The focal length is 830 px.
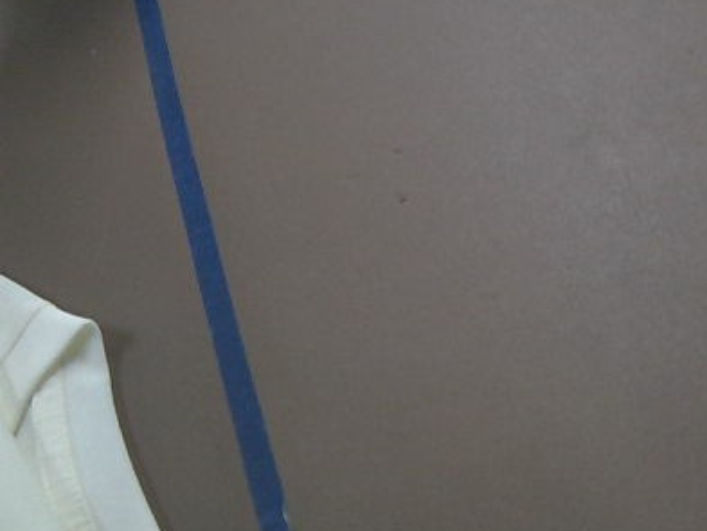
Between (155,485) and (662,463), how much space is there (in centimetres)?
15.9

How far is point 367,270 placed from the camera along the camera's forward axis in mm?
288

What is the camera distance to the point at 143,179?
1.082 feet

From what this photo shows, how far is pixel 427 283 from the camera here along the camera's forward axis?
28.1cm

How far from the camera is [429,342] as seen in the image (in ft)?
0.889

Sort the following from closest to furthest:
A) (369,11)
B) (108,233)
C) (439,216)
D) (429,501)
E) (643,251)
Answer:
(429,501) < (643,251) < (439,216) < (108,233) < (369,11)

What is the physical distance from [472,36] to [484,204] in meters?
0.076

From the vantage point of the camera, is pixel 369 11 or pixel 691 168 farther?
pixel 369 11

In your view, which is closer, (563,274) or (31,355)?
(563,274)

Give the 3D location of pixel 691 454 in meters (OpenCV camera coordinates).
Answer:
(0.099, 0.055, 0.236)

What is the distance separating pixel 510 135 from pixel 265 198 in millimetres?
92

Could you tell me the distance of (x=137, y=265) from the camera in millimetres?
312

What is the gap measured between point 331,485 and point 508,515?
0.181 ft

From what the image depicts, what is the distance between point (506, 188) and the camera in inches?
11.45

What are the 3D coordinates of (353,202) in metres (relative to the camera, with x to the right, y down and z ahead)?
(0.000, -0.023, 0.302)

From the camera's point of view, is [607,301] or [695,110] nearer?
[607,301]

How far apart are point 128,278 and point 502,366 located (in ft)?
0.461

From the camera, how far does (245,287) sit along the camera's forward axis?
29.7cm

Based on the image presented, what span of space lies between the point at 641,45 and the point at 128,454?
0.232 m

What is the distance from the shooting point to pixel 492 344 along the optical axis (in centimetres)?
26.6

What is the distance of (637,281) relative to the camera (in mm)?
264

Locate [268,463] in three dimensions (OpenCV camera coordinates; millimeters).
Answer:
(-27, 63, 265)

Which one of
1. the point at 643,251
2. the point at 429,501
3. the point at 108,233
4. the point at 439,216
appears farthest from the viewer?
the point at 108,233
